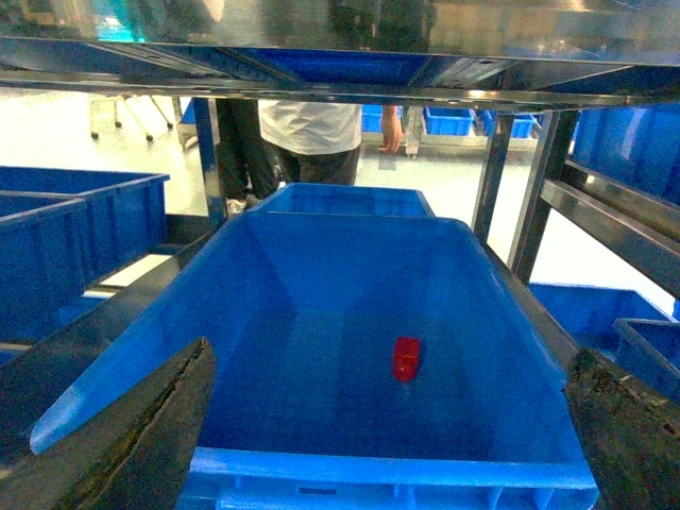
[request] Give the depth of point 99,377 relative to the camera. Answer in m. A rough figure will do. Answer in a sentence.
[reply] From where the picture was taken, point 99,377 is about 0.27 metres away.
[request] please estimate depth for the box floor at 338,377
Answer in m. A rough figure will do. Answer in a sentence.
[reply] Seen from the camera, the box floor at 338,377 lies at a depth of 0.55 metres.
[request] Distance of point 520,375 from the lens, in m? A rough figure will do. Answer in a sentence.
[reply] In camera coordinates, point 520,375 has a depth of 0.34 metres.
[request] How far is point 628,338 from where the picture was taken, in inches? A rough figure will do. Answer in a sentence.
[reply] The camera is separated from point 628,338 by 28 inches.
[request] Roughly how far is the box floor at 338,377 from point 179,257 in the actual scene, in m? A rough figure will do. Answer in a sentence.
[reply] Point 179,257 lies at a distance from the box floor at 338,377 of about 0.47 metres.
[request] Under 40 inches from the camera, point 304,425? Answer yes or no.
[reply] yes
